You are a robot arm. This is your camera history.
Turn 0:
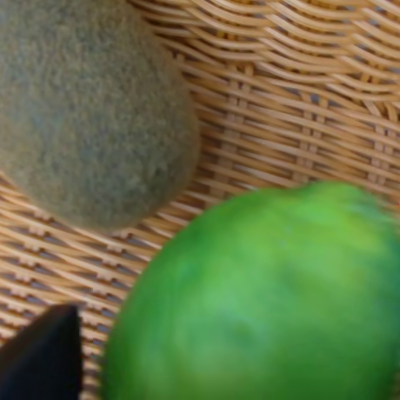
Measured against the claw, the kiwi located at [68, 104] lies left.
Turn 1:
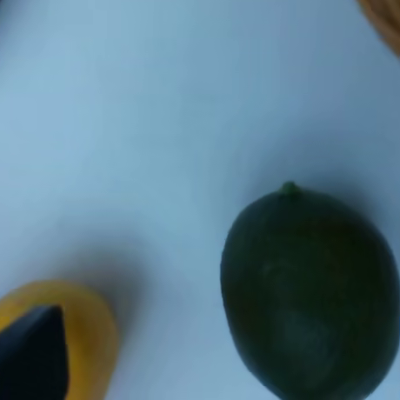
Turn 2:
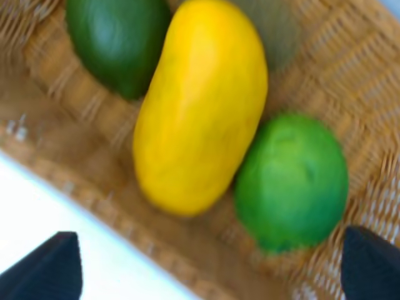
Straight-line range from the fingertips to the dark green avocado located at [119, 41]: 12.4 centimeters.
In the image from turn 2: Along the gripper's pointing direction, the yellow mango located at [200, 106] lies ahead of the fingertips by 8.0 centimeters.
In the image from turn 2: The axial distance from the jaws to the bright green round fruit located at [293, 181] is 8.4 centimeters.
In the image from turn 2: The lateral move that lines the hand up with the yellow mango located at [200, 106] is 0.4 centimeters to the left.
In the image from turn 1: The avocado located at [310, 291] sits 3.3 centimeters from the gripper's fingertips.
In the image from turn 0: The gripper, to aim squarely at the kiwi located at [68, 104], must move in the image up.
